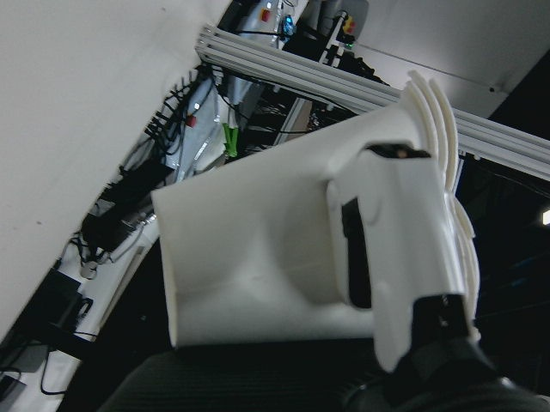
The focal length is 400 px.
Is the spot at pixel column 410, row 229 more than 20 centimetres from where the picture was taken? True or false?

False

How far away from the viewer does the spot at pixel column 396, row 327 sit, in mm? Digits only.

124

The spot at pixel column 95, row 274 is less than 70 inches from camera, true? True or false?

True

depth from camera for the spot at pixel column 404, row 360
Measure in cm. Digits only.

11.9

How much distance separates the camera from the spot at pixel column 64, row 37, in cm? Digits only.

43.7

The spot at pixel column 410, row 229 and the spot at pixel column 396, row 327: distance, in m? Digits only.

0.031

